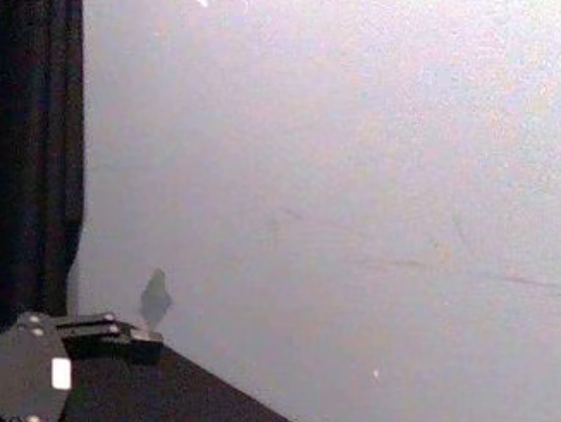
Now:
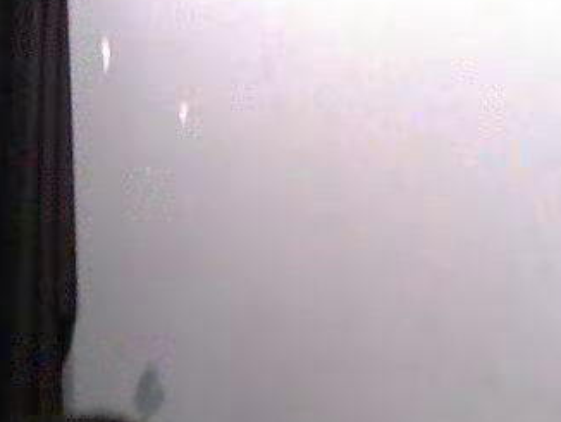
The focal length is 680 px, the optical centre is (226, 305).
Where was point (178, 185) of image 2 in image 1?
[192, 78]
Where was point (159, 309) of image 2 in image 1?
[168, 210]
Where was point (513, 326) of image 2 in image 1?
[544, 217]
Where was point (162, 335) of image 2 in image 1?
[171, 236]
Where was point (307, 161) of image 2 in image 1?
[332, 47]
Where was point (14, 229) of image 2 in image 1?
[20, 127]
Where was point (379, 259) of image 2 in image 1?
[404, 150]
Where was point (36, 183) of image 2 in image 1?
[43, 78]
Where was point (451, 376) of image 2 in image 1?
[473, 270]
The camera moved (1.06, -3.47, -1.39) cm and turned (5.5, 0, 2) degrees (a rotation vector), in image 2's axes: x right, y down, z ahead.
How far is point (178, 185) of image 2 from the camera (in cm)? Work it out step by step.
Same point in image 1: (192, 78)
Lens distortion: small
With the camera's turn undone = (192, 78) rotated by (-5.5, 0, -2) degrees = (186, 150)
Shift in y = 150 − 185 = -35 px
Pixels from centre = 150 − 305 = -155 px
Depth = (focal length × move down − pixels from centre × move ahead) ÷ shift = (680 × (-3.47) − (-155) × (-1.39)) ÷ (-35) = (-2359.6 − 215.45) ÷ (-35) = -2575.05 ÷ (-35) = 73.6 cm
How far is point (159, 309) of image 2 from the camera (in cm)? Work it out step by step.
Same point in image 1: (168, 210)
Lens distortion: small
With the camera's turn undone = (168, 210) rotated by (-5.5, 0, -2) degrees = (166, 278)
Shift in y = 278 − 309 = -31 px
Pixels from centre = 278 − 305 = -27 px
Depth = (focal length × move down − pixels from centre × move ahead) ÷ shift = (680 × (-3.47) − (-27) × (-1.39)) ÷ (-31) = (-2359.6 − 37.53) ÷ (-31) = -2397.13 ÷ (-31) = 77.3 cm
